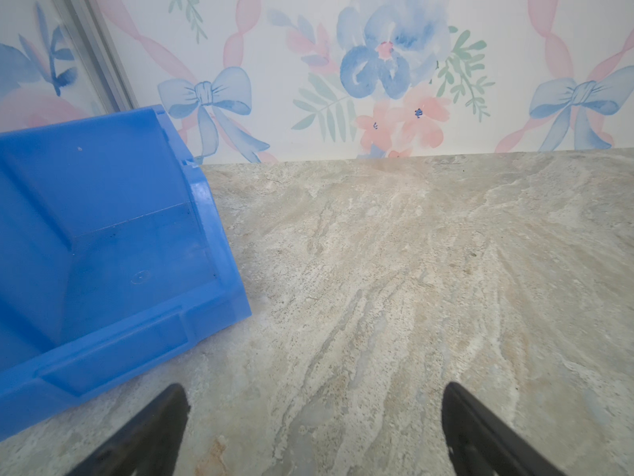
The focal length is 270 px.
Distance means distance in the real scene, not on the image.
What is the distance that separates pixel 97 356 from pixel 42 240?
176mm

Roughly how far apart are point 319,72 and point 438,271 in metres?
0.314

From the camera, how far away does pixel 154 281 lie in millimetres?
256

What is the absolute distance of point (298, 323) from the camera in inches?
8.76

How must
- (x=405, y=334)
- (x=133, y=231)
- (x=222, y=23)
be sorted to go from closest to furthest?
(x=405, y=334) < (x=133, y=231) < (x=222, y=23)

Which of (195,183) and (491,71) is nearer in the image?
(195,183)

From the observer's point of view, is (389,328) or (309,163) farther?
(309,163)

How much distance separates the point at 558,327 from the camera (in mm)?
210

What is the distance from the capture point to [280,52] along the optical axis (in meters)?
0.384

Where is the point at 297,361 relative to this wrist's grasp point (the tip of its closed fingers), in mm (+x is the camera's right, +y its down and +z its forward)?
(-14, 35, 105)

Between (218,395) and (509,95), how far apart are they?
1.728 feet

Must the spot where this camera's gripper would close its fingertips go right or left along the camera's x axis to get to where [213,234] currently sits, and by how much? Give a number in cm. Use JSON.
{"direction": "left", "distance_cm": 6.5}

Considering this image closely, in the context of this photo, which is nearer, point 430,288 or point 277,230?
point 430,288

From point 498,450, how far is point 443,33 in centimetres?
45.5

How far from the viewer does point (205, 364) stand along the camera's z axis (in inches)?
7.82

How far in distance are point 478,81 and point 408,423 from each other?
442 millimetres

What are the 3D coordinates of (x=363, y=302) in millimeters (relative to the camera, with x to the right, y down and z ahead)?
(41, 54, 237)

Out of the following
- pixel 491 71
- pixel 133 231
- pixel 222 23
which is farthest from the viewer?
pixel 491 71

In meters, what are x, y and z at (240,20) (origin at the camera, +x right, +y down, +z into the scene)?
(-0.104, -0.275, 0.364)

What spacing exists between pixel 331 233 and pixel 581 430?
0.776 ft

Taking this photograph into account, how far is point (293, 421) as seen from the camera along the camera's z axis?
0.170 metres

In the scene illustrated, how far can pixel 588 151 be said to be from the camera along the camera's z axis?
16.96 inches

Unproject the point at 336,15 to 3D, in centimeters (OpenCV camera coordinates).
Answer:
(2.6, -27.8, 36.1)

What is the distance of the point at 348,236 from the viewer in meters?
0.303

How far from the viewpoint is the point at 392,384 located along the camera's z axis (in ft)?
0.604

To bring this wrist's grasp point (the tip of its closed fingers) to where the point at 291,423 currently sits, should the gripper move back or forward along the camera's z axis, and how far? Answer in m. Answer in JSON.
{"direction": "forward", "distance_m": 0.076}

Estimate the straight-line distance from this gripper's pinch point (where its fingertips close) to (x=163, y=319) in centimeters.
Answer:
11.4
